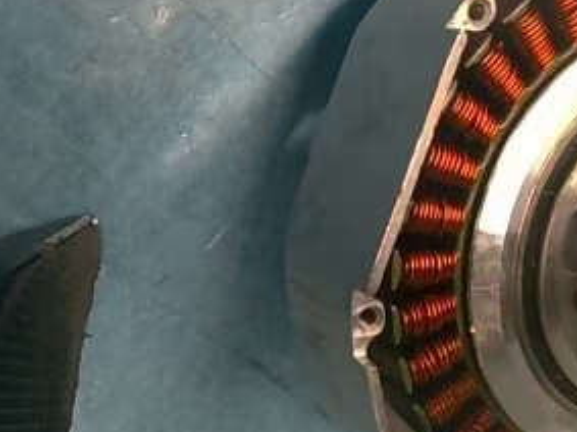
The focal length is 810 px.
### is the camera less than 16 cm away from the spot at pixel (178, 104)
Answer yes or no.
yes

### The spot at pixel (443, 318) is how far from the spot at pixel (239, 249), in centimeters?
about 3.0 cm

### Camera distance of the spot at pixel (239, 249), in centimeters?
about 11.4 cm

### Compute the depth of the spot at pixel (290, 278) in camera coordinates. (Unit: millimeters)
about 106 mm

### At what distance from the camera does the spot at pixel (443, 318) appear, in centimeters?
about 10.1 cm

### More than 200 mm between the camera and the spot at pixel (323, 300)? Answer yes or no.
no

